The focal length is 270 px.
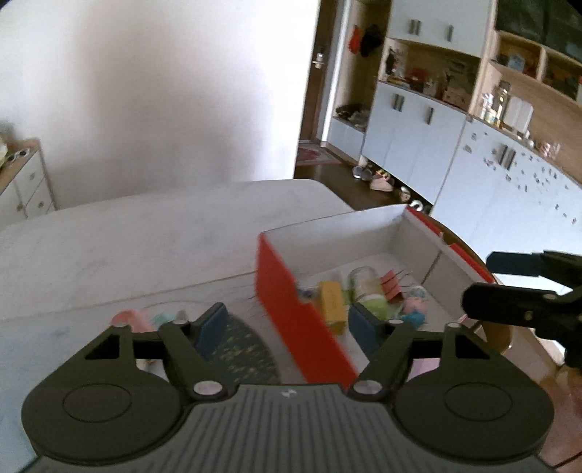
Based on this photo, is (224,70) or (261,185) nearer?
(261,185)

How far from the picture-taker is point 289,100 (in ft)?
3.84

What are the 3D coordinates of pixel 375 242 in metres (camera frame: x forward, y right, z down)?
(0.460, 0.153, -0.005)

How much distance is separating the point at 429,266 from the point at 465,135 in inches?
66.22

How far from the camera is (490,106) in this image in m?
1.34

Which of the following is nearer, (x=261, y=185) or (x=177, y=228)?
(x=177, y=228)

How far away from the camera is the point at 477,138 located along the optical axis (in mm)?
1416

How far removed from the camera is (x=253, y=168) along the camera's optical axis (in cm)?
133.2

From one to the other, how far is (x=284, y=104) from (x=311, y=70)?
180.7 cm

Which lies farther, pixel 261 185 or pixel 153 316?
pixel 261 185

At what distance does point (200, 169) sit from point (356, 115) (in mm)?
2014

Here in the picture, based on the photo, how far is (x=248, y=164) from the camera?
130.6 cm

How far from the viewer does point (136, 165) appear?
3.397ft

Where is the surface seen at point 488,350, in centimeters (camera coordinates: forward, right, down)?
(6.6, 6.6, 3.5)

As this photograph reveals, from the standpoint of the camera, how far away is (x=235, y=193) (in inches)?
23.45

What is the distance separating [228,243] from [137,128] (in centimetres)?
86.0

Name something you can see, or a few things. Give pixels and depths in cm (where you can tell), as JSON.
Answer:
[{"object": "dark patterned mat", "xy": [244, 353], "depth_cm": 31.3}, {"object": "pink binder clip", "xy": [391, 284], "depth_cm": 39.6}, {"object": "red-sided cardboard box", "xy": [287, 302], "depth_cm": 29.0}, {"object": "white table", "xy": [146, 237], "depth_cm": 44.5}, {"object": "green lid", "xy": [377, 305]}, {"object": "yellow block", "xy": [332, 301], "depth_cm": 35.0}]

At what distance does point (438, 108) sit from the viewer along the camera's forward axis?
1.62m
